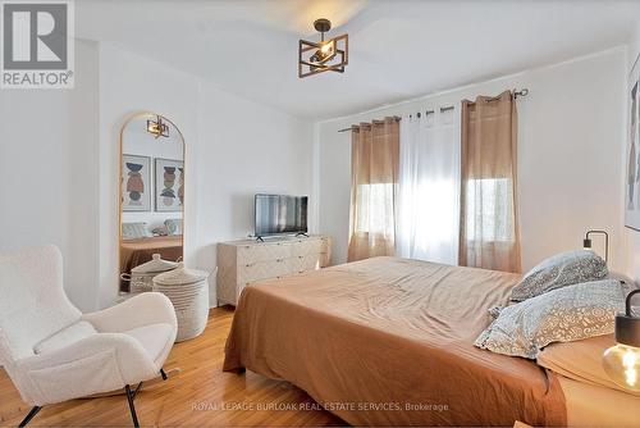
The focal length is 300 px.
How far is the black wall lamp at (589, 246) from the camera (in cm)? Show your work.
Endpoints: (606, 230), (606, 262)
Physical size ~ 27.2 cm
Size in the image = 262 - 230 = 32 px
Depth = focal length * physical size / size in the image = 300 * 27.2 / 32 = 255.0 cm
